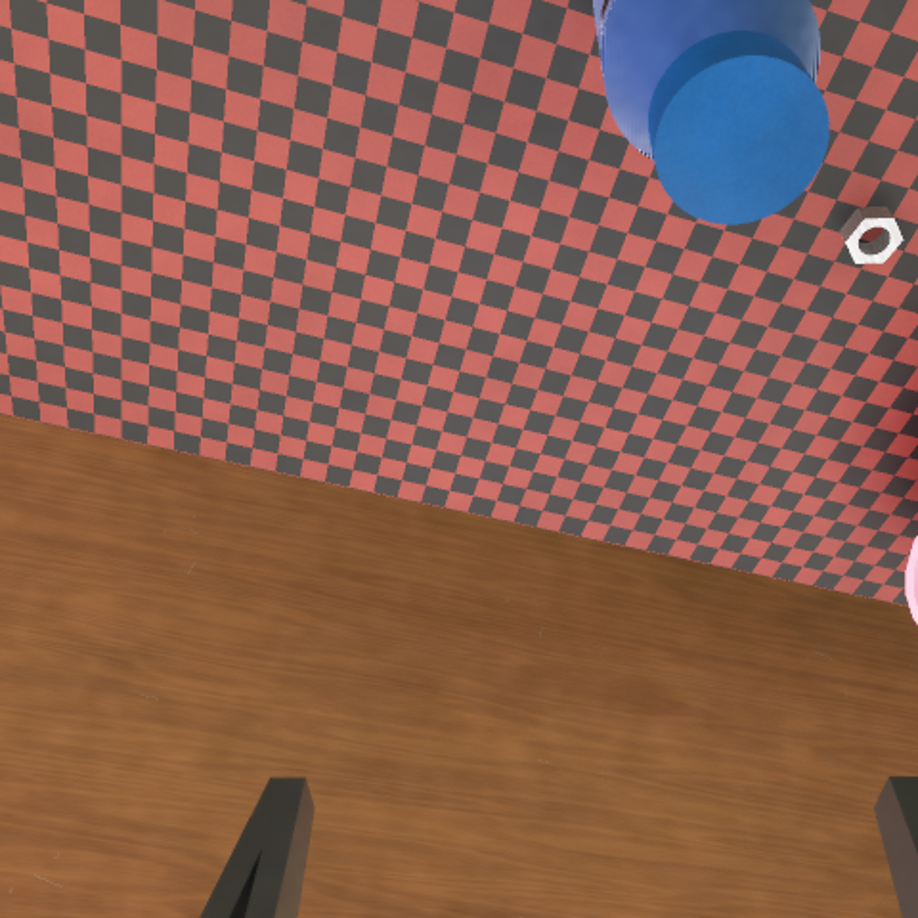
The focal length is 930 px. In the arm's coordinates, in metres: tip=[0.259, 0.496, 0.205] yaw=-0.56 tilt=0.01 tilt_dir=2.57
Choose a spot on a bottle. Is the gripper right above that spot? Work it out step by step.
Bottle: at (718, 98)
Going straight down, the gripper lands at: (567, 152)
Error right in the picture ≈ 0.021 m
Error up in the picture ≈ 0.063 m
Picture right, in the arm's axes = (cos(yaw), sin(yaw)) = (cos(-0.56), sin(-0.56)) = (0.847, -0.531)
Picture up, in the arm's axes = (-sin(yaw), cos(yaw)) = (0.531, 0.847)
Move = error right · picture right + error up · picture up = 0.021 · (0.847, -0.531) + 0.063 · (0.531, 0.847) = (0.051, 0.042) m
Target = tip + move = (0.259, 0.496) + (0.051, 0.042) = (0.310, 0.538) m
Distance to move = √(0.051² + 0.042²) = 0.066 m
Lined up (within 0.02 m)? 0.066 ≥ 0.02, so no
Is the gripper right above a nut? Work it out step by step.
Nut: at (880, 243)
Going straight down, the gripper lands at: (567, 152)
Error right in the picture ≈ 0.105 m
Error up in the picture ≈ -0.028 m
Picture right, in the arm's axes = (cos(yaw), sin(yaw)) = (cos(-0.56), sin(-0.56)) = (0.847, -0.531)
Picture up, in the arm's axes = (-sin(yaw), cos(yaw)) = (0.531, 0.847)
Move = error right · picture right + error up · picture up = 0.105 · (0.847, -0.531) + (-0.028) · (0.531, 0.847) = (0.074, -0.079) m
Target = tip + move = (0.259, 0.496) + (0.074, -0.079) = (0.333, 0.417) m
Distance to move = √(0.074² + (-0.079)²) = 0.108 m
Lined up (within 0.02 m)? 0.108 ≥ 0.02, so no
